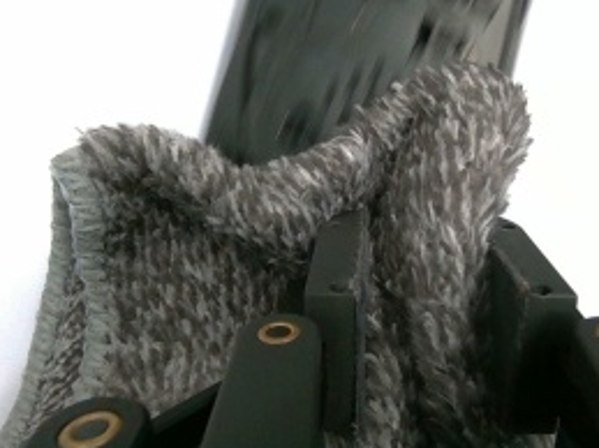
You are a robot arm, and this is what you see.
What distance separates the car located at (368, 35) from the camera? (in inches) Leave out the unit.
5.1

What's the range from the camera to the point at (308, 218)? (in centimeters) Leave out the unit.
9.1

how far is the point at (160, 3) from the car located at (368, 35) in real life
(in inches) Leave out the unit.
2.6

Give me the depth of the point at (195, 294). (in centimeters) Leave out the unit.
10.1

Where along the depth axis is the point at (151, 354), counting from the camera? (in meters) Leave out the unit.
0.101

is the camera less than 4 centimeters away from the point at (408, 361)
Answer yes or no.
no

